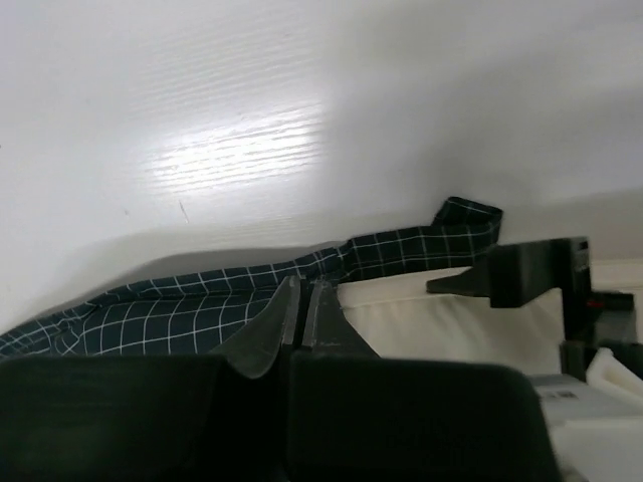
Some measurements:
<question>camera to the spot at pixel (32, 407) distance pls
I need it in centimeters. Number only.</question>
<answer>3.2</answer>
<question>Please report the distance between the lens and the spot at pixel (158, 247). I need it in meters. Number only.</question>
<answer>0.306</answer>
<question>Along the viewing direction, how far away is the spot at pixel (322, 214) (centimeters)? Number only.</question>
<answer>28.7</answer>
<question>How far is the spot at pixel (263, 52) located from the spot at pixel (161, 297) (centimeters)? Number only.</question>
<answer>18.8</answer>
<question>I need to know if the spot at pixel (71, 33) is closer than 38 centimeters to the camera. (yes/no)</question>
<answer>Yes</answer>
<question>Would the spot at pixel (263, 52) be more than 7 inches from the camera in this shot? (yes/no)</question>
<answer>Yes</answer>
